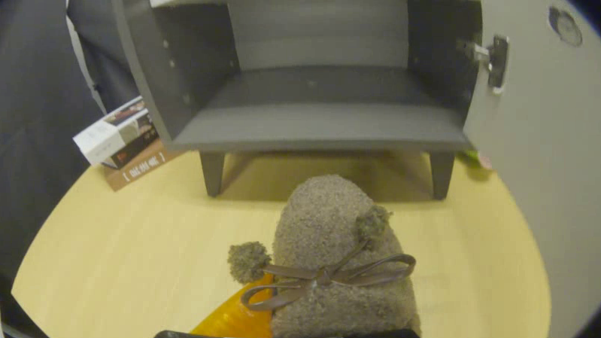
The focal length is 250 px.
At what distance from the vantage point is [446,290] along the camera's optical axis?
206 mm

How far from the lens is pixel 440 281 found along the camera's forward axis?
0.713 ft

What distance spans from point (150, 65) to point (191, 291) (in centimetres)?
29.8

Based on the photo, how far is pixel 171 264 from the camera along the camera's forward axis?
26.3 centimetres

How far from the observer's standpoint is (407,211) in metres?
0.32

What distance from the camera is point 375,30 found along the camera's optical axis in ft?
1.26

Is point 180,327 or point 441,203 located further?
point 441,203

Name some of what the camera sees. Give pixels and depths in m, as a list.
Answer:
- shoe cabinet (314, 54): 0.438 m
- wooden floor (132, 264): 0.259 m

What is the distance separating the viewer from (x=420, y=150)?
0.24 metres

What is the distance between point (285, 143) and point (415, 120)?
15.3cm

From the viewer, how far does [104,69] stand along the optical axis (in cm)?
62.2

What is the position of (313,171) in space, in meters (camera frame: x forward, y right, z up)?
(0.410, 0.021, -0.004)

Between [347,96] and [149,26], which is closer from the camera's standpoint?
[149,26]

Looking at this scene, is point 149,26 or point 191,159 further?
point 191,159

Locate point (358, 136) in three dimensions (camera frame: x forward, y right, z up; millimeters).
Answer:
(238, 57, 37)

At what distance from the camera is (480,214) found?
295 millimetres

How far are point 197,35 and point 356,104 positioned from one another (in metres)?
0.26

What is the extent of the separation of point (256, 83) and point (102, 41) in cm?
72.5
